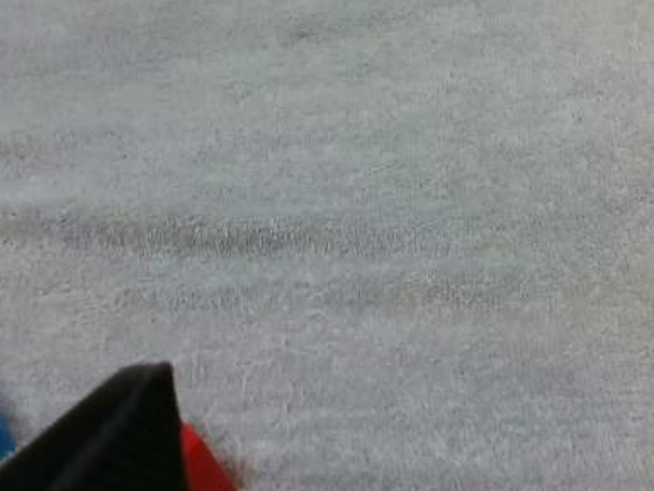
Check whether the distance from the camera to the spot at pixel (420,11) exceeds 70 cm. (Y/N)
N

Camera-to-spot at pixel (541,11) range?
51.7 cm

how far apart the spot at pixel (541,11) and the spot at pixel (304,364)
23.0 cm

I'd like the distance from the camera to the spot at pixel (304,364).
40.9 cm

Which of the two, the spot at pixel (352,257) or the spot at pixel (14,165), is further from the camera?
the spot at pixel (14,165)

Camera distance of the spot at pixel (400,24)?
53.7 cm

